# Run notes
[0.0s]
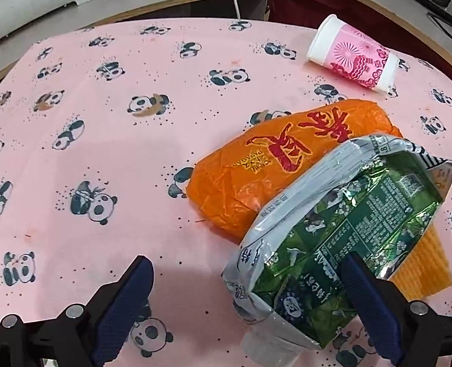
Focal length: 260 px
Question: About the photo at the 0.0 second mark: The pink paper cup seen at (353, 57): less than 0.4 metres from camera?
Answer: Yes

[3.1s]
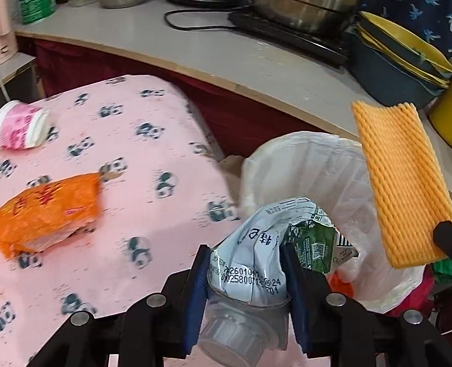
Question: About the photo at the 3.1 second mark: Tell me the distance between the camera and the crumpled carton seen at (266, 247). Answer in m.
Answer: Roughly 0.113 metres.

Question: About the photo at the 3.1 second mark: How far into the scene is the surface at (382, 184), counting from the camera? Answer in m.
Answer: Close to 0.158 metres.

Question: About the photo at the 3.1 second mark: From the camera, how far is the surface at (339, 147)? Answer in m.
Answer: About 0.357 metres from the camera.

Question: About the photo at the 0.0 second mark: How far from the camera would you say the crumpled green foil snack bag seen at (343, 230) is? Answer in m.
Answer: The camera is 0.116 metres from the crumpled green foil snack bag seen at (343, 230).

